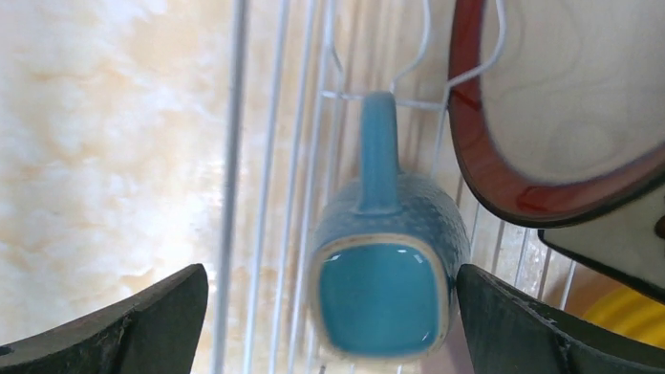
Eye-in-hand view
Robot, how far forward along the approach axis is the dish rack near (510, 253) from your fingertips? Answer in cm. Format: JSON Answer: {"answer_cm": 7.2}
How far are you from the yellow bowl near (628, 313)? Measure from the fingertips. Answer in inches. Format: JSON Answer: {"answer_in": 7.1}
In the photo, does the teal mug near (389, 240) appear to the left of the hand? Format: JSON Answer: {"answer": false}
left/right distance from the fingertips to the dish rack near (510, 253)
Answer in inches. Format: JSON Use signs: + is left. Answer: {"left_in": -4.4}
